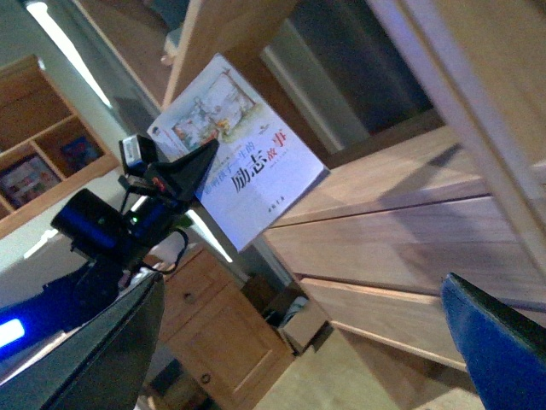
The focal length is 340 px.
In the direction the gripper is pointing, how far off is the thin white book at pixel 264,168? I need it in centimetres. 24.3 centimetres
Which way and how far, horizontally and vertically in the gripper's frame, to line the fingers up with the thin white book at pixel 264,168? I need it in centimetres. 1.7 centimetres to the left / 6.7 centimetres down
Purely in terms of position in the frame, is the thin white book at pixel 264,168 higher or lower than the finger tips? higher
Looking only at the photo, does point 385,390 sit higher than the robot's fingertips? no
